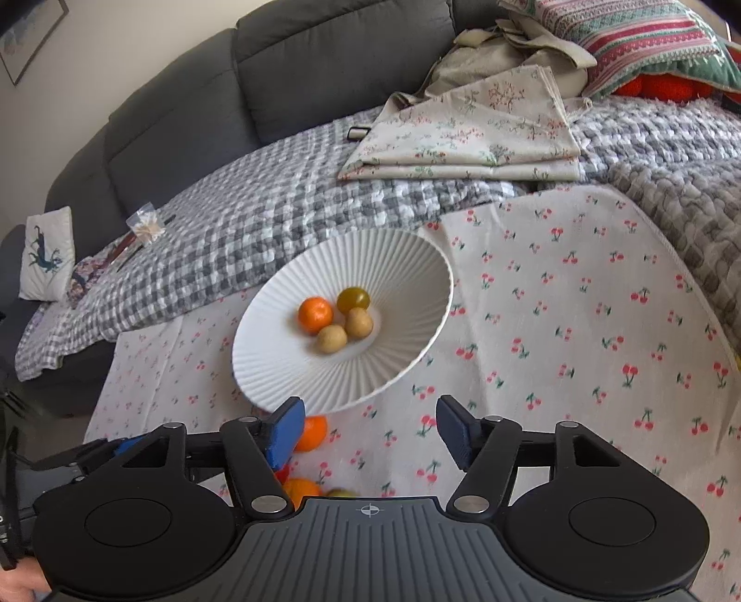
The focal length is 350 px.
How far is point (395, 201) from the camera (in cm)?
38.9
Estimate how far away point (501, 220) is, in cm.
32.9
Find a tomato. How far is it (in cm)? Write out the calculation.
Position in the image: (351, 297)
Opposite edges: (336, 304), (368, 295)
Apparent span = sqrt((368 - 336)^2 + (304 - 295)^2) = 33 px
Real span ≈ 3.3 cm
Distance from the camera = focal length * real span / apparent span = 350 * 3.3 / 33 = 35.0 cm
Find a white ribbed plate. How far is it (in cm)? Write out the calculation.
Position in the image: (405, 274)
Opposite edges: (242, 390), (441, 253)
Apparent span = sqrt((441 - 242)^2 + (390 - 253)^2) = 242 px
Real span ≈ 21.0 cm
Distance from the camera = focal length * real span / apparent span = 350 * 21.0 / 242 = 30.4 cm
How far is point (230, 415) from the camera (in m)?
0.314
